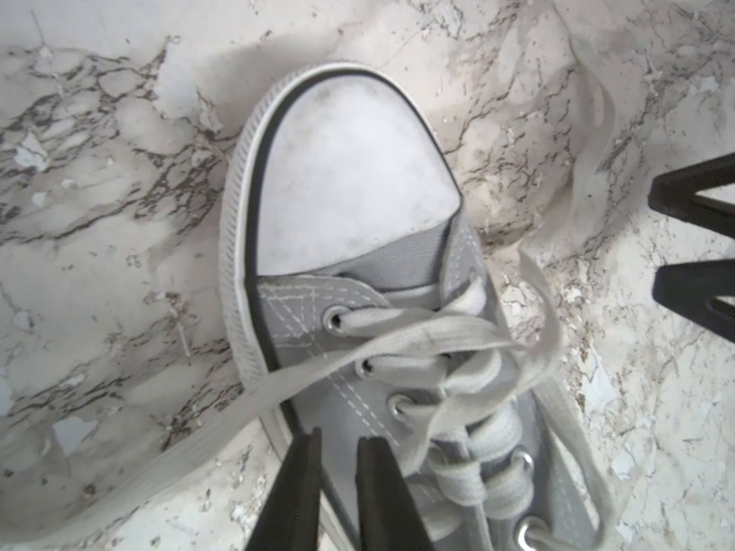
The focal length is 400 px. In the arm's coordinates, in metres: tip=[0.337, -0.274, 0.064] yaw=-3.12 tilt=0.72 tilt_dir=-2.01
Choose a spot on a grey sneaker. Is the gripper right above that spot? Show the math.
Grey sneaker: at (369, 332)
Going straight down, the gripper lands at: (325, 442)
Gap right in the picture ≈ 0.011 m
Gap up in the picture ≈ 0.026 m
Picture right, in the arm's axes = (cos(yaw), sin(yaw)) = (cos(-3.12), sin(-3.12)) = (-1.000, -0.022)
Picture up, in the arm's axes = (-sin(yaw), cos(yaw)) = (0.022, -1.000)
Move = gap right × picture right + gap up × picture up = 0.011 × (-1.000, -0.022) + 0.026 × (0.022, -1.000) = (-0.010, -0.026) m
Goal = tip + move = (0.337, -0.274) + (-0.010, -0.026) = (0.327, -0.300) m
Distance to move = √((-0.010)² + (-0.026)²) = 0.028 m
Lined up (within 0.02 m)? 0.028 ≥ 0.02, so no
